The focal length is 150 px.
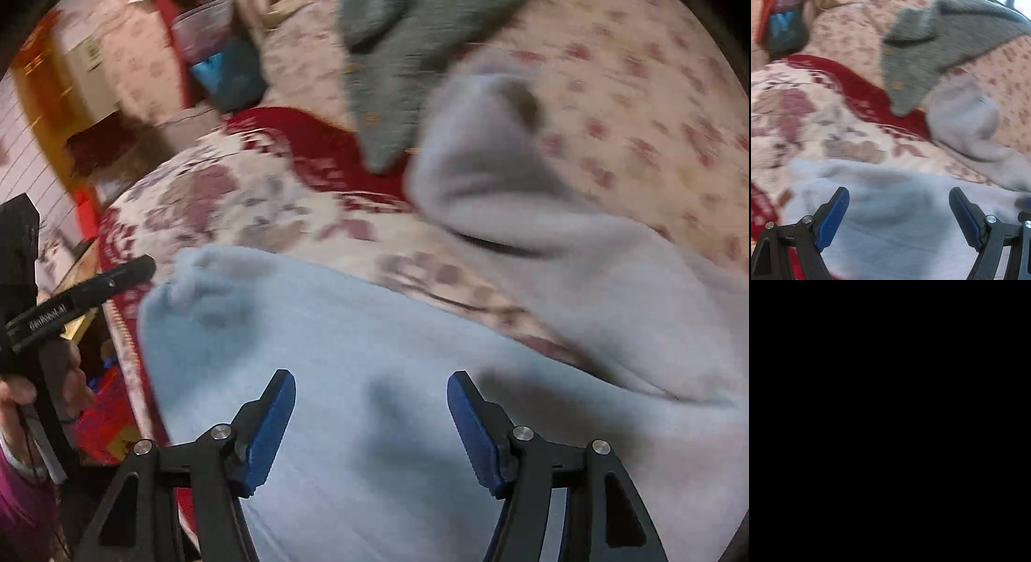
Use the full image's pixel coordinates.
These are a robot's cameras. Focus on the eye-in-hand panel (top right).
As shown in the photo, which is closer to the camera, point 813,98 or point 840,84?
point 813,98

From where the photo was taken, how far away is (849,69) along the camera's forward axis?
43.4 cm

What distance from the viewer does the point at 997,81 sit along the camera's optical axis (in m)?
0.377

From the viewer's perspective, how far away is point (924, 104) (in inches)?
16.68

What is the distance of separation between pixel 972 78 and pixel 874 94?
11.72 inches

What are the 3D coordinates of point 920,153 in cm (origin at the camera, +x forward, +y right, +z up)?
(32.4, 6.6, -3.0)

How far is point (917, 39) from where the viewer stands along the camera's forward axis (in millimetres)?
369

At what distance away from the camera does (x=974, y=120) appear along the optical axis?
0.263m

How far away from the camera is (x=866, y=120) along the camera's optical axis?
0.396 meters

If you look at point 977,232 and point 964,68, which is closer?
point 977,232

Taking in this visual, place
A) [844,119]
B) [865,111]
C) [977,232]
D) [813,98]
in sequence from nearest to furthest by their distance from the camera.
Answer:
[977,232] → [813,98] → [844,119] → [865,111]

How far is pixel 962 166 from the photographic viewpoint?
1.020 ft

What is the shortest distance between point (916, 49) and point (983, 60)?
236 mm

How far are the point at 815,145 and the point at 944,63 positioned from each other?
0.391m

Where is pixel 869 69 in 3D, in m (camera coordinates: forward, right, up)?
(0.436, -0.073, 0.229)

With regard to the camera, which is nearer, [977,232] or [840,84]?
[977,232]

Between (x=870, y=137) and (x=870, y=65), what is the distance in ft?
0.823

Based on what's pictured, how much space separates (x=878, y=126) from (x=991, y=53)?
46.0 cm

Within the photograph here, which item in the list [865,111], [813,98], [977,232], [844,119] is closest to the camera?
[977,232]

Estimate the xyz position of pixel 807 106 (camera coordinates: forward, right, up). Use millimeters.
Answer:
(285, -187, 76)

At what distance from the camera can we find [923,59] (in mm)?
378

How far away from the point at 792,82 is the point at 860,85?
0.206 meters

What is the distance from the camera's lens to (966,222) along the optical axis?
0.073m
